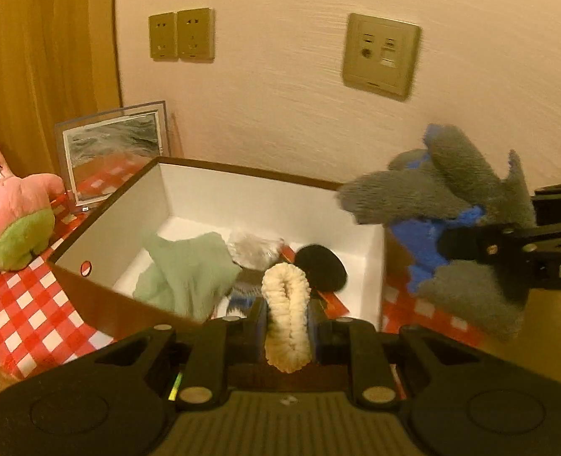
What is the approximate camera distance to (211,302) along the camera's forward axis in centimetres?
35.9

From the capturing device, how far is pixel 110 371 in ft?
0.207

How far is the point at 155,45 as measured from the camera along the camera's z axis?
1.549 ft

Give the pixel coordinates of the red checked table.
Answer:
[11,316]

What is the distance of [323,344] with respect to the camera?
0.314 ft

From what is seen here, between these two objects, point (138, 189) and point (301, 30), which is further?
point (138, 189)

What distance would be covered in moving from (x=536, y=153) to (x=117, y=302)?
17.92 inches

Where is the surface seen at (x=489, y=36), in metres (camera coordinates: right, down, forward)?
(0.212, -0.196, 0.221)

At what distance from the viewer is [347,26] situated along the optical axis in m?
0.300

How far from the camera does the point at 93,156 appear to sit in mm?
489

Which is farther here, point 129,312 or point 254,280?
point 254,280

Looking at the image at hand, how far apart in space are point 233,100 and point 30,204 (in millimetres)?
378

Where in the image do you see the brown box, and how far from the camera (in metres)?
[99, 233], 0.353 metres

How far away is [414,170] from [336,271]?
271mm

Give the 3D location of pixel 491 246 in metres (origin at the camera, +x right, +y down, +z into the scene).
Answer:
(0.111, 0.010, 0.137)

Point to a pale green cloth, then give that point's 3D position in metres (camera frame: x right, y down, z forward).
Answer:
(187, 274), at (-0.109, 0.055, 0.355)

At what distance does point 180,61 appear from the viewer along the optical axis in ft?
1.530

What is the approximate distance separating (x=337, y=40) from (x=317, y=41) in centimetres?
2.7

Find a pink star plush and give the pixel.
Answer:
(7, 212)

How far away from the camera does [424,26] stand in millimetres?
255

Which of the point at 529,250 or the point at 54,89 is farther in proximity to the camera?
the point at 54,89
